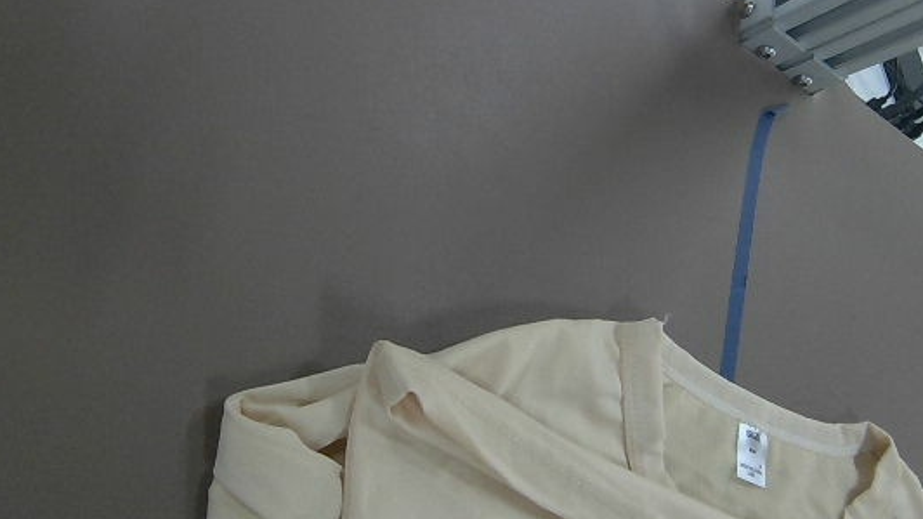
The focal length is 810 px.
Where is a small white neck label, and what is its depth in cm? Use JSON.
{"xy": [750, 438], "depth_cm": 38.4}
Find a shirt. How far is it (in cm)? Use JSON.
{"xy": [512, 464], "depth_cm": 30.8}
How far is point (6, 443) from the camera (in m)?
0.233
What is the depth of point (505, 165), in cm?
35.3
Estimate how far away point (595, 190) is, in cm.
37.6
